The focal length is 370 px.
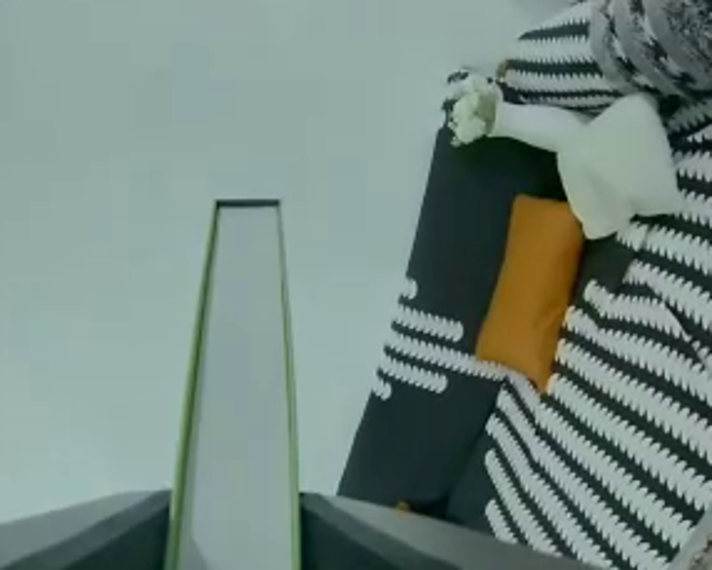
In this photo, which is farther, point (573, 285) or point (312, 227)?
point (312, 227)

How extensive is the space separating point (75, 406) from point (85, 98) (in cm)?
85.8

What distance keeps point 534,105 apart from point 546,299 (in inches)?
15.64

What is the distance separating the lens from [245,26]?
0.739m

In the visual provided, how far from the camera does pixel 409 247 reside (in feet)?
3.013

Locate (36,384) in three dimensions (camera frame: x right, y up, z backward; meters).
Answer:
(-0.918, -0.290, -0.815)

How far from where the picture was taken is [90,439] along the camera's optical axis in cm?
88.3

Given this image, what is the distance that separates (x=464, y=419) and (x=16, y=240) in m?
1.253

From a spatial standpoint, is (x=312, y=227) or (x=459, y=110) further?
(x=312, y=227)

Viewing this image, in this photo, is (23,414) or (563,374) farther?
(23,414)

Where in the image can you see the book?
(242, 409)

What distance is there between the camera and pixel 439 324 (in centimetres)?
88.9

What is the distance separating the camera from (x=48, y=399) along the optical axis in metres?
0.832

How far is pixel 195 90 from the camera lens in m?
0.749

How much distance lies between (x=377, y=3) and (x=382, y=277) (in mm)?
636

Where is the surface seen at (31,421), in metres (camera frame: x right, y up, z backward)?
(-0.985, -0.429, -0.836)

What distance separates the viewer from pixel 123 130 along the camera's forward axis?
2.403 ft

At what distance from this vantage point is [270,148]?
81.1cm
